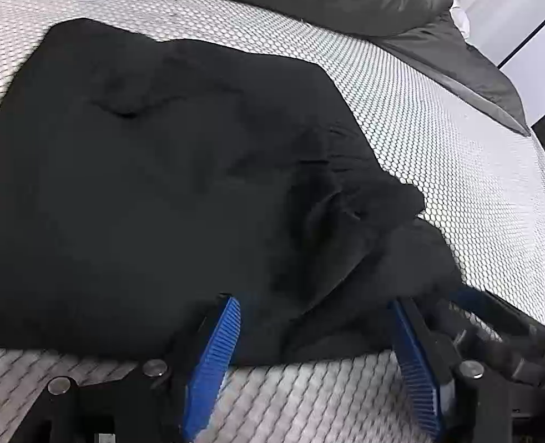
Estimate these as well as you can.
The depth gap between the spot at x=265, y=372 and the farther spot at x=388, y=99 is 0.278 m.
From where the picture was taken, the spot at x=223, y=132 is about 0.224 m away.
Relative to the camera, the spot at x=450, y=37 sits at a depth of 0.641 m.
